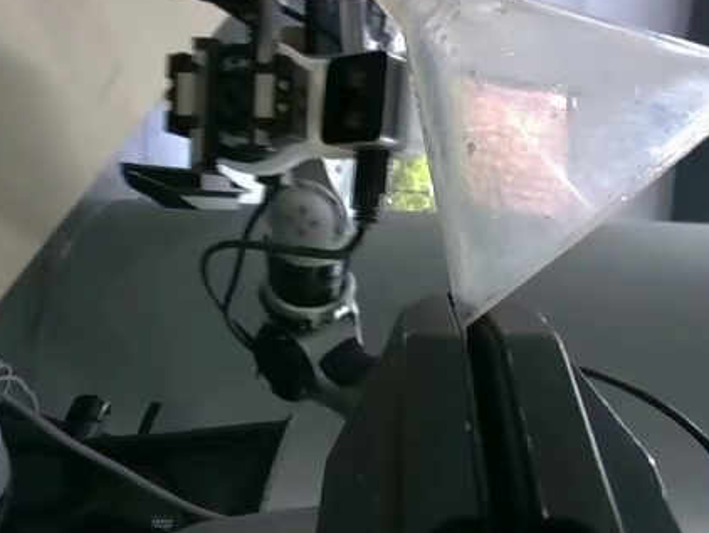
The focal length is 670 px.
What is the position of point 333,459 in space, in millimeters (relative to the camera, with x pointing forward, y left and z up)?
(64, 2, -19)

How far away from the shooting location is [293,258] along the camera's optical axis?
0.464m

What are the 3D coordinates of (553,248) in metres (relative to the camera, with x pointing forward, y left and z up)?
(0.089, -0.027, 0.003)

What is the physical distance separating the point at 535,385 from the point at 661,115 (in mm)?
49

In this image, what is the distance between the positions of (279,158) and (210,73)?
5.1 cm

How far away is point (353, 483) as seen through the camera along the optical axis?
6.1 centimetres

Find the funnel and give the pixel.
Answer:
(541, 142)

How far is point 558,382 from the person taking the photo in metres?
0.067

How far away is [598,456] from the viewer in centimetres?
6.1

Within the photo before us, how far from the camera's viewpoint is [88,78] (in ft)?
1.090

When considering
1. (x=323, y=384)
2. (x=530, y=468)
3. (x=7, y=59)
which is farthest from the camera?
(x=323, y=384)

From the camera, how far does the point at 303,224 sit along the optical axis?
1.499 feet

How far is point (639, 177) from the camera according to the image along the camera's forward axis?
90mm

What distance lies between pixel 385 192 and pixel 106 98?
15.5 cm

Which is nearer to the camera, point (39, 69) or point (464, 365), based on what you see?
point (464, 365)

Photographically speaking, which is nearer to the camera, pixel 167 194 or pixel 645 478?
pixel 645 478

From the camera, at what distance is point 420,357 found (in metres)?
0.072
